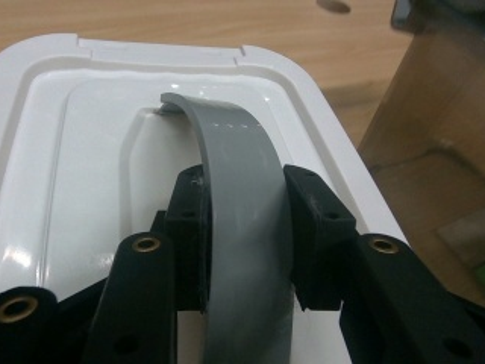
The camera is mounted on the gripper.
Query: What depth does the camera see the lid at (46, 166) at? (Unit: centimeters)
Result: about 12.4 centimeters
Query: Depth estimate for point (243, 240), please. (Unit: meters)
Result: about 0.080 meters
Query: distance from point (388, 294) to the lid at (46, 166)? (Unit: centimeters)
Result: about 12.5 centimeters
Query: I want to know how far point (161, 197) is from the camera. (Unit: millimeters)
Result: about 132 millimeters
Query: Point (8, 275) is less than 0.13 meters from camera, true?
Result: yes
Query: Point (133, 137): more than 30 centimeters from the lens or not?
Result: no
